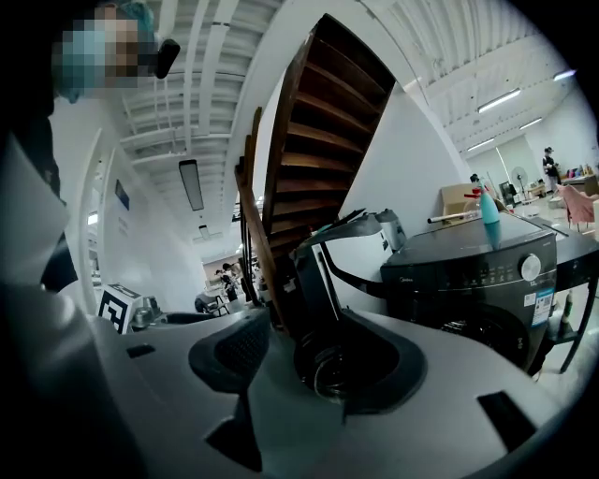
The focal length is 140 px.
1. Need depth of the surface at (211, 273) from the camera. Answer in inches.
Roughly 156.4 in.
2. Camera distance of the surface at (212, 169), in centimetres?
Roughly 182.7 cm.
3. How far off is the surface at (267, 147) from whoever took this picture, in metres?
Roughly 1.391 m.
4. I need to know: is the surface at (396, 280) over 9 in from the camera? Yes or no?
Yes.
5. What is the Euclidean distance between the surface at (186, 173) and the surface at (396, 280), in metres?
Roughly 2.093 m.
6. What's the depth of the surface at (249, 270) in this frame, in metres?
Roughly 2.827 m.
